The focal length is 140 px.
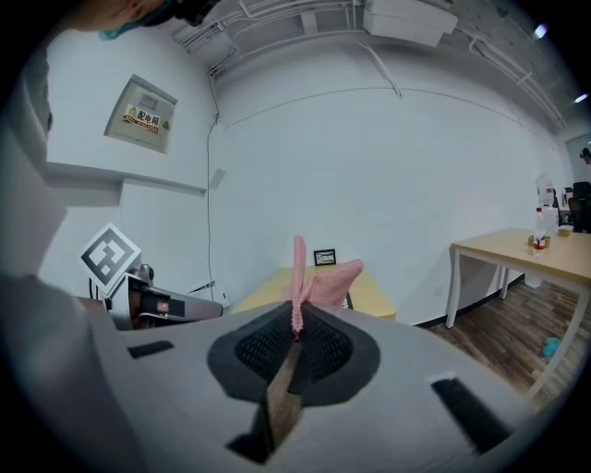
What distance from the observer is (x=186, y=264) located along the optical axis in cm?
86.5

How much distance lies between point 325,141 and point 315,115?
0.26m

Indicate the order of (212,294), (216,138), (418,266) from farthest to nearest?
(216,138) → (212,294) → (418,266)

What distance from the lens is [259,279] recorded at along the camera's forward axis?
109.6cm

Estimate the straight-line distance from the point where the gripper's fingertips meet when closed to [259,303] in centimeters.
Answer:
52.0

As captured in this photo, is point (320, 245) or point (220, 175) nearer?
point (320, 245)

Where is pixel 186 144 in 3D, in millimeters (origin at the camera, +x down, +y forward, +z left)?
(-705, 817, 874)

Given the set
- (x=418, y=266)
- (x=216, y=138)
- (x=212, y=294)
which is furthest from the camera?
(x=216, y=138)

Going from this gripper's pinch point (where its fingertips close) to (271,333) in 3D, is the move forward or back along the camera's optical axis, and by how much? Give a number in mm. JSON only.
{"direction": "back", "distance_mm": 35}

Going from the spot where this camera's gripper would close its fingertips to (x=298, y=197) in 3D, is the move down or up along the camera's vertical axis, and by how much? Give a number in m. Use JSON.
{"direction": "up", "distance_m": 0.311}

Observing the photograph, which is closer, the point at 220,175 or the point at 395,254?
the point at 395,254

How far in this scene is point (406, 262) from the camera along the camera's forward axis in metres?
0.80

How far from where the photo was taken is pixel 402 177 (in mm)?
771

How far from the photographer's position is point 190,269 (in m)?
0.90

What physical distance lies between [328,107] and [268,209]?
0.94m

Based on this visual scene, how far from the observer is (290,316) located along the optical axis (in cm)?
9.4

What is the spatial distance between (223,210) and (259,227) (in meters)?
0.40

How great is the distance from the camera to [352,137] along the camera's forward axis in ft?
2.74

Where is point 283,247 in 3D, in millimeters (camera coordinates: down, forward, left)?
(102, 1027, 92)

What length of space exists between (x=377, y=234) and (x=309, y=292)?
90.7 centimetres

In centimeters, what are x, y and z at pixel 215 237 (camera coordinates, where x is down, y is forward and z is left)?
(4.1, 117.2, 74.0)

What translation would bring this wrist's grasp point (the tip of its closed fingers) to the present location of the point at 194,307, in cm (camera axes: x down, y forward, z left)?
(3.6, 2.8, 11.6)

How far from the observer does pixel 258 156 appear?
1.03 meters

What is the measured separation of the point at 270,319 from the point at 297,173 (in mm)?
1010

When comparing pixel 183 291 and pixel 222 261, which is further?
pixel 222 261

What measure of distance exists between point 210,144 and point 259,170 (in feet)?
2.01

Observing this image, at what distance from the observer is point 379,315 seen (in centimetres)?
34.6
